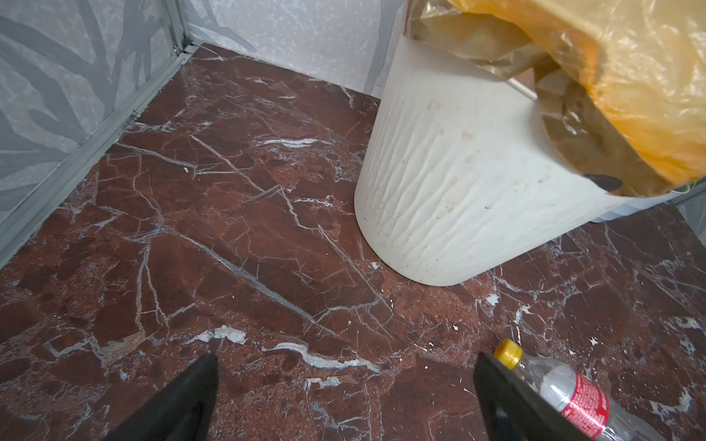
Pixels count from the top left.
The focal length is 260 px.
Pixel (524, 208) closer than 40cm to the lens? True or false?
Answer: True.
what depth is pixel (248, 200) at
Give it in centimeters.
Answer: 34.4cm.
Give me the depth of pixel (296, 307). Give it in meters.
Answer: 0.290m.
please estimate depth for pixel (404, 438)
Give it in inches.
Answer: 10.1in.
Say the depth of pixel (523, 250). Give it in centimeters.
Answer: 25.7cm.
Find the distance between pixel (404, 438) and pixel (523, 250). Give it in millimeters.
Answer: 209mm.
